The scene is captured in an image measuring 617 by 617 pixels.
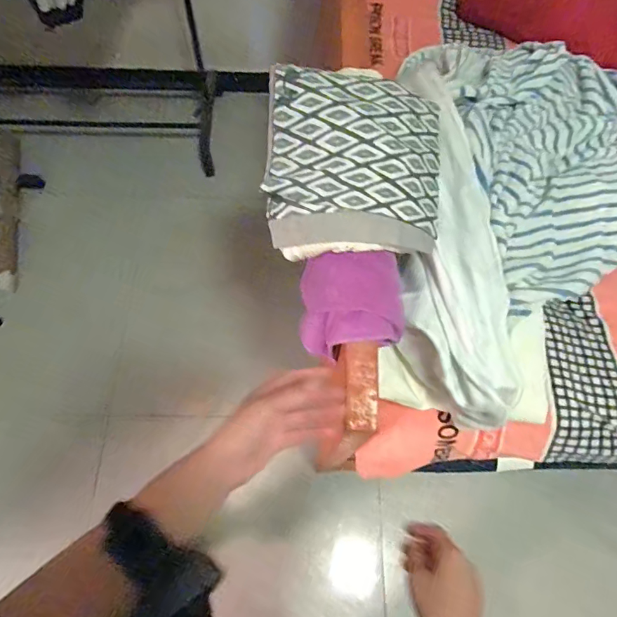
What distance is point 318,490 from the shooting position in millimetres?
1271

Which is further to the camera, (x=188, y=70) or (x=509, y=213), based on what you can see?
(x=188, y=70)

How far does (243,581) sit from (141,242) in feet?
4.001

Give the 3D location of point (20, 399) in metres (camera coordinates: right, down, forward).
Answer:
(-0.940, 0.298, 1.481)

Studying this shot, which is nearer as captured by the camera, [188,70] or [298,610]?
[298,610]

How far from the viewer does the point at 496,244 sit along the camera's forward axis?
26.06 inches

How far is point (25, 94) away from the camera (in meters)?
1.527

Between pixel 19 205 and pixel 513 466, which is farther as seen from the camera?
pixel 19 205

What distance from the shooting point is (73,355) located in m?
1.578

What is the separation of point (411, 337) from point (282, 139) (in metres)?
0.320

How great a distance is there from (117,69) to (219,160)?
44.8 centimetres

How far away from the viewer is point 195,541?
39.8 cm

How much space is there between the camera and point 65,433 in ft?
5.021

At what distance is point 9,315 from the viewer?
4.936 ft

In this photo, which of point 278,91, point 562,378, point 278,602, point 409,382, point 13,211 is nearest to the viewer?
point 278,91

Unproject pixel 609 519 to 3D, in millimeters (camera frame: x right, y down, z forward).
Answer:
(895, 628, 1309)

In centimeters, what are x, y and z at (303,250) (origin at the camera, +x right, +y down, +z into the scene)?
(-0.6, -7.3, 56.4)

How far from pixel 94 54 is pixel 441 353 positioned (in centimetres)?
158.9

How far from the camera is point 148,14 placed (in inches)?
59.04

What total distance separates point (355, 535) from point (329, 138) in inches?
43.47

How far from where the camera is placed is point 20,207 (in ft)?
5.180

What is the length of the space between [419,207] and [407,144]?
0.267 ft

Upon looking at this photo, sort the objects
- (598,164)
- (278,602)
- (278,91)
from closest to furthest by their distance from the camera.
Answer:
(278,91)
(598,164)
(278,602)
